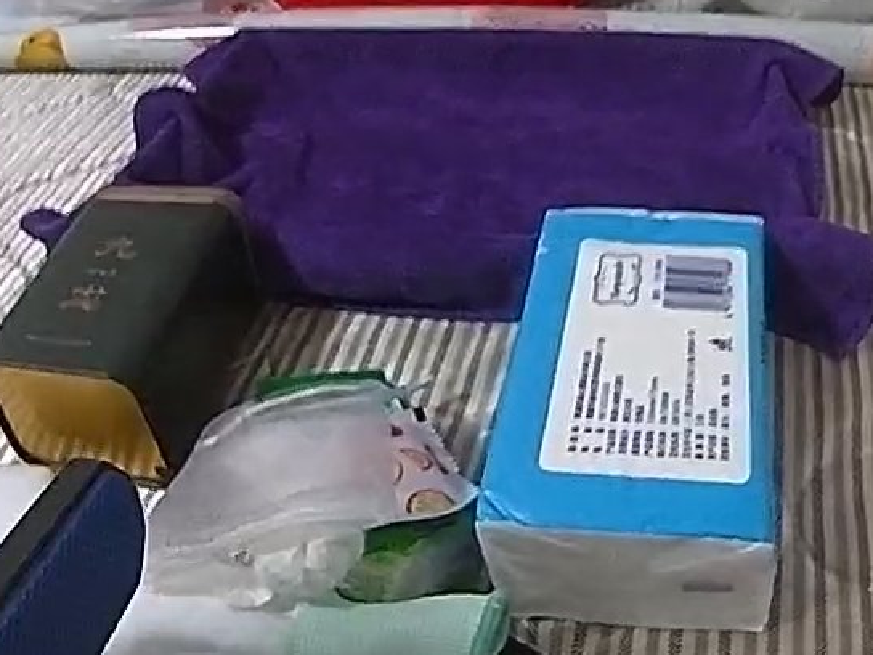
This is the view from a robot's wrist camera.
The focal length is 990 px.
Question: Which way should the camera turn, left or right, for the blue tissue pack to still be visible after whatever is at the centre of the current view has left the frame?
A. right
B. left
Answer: A. right

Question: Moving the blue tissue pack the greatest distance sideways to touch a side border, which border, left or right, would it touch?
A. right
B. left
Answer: B. left

